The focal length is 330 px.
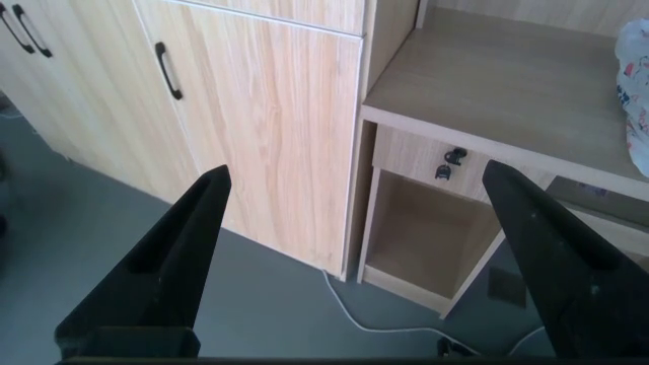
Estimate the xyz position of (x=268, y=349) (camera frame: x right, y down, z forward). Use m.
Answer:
(-0.172, 0.485, 1.003)

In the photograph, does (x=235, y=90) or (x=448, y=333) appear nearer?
(x=235, y=90)

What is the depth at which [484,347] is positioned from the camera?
994 mm

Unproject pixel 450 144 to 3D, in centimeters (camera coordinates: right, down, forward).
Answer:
(20.8, -7.5, 54.3)

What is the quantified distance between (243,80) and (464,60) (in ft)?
1.44

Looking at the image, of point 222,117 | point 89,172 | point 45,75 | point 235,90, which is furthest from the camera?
point 89,172

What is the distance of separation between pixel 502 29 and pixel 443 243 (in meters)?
0.63

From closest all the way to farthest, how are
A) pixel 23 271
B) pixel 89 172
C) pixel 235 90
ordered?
pixel 235 90 < pixel 23 271 < pixel 89 172

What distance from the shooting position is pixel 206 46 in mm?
611

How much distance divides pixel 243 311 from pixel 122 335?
1095mm

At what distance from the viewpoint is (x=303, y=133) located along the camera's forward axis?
0.67m

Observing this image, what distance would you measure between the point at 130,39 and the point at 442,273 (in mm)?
1016

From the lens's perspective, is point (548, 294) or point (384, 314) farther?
point (384, 314)

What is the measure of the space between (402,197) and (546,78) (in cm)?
62.9

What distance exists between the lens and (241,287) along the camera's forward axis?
3.686 feet

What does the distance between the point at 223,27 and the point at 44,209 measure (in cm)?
129.8

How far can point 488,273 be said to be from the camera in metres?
1.13

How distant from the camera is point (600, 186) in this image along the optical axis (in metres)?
0.48

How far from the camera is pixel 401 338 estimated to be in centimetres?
101.7

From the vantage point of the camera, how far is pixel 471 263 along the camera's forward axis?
85.1cm

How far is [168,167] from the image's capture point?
3.426ft

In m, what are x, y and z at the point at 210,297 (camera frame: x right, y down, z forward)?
(-0.380, 0.357, 1.095)

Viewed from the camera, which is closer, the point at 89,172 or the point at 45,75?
the point at 45,75
